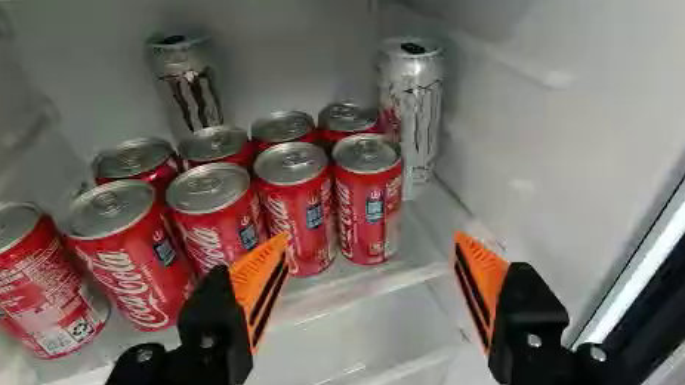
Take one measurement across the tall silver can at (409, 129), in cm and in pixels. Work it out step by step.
Physical span ≈ 15.7 cm
Opposite edges: (409, 37), (409, 199)
Span in the image = 199 − 37 = 162 px
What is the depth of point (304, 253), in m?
0.280
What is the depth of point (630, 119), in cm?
19.1
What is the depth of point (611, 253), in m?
0.224
